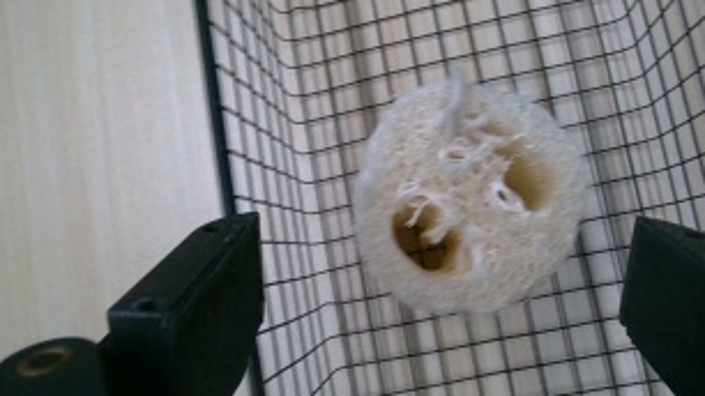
Q: Should a person facing the camera turn right to look at the basket at (595,19)?
A: no
Q: If the hand sits mid-frame, which side of it, right or left, has less room to spare because of the pale loofah?
A: right
